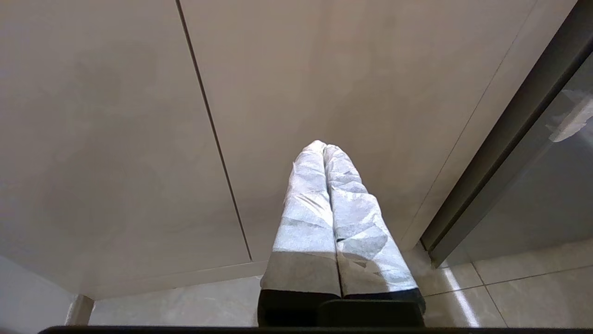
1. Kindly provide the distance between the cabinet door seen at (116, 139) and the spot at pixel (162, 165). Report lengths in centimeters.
It's about 8.5cm.
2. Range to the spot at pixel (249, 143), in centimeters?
Looks like 51.9cm.
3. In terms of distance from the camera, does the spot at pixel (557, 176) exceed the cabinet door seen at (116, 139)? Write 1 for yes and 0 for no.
1
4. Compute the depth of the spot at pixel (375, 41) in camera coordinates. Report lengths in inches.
The spot at pixel (375, 41) sits about 16.4in away.
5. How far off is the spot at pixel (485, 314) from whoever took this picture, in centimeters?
It's 90.4cm away.
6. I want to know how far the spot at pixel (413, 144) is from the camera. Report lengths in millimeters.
I'd say 602mm.
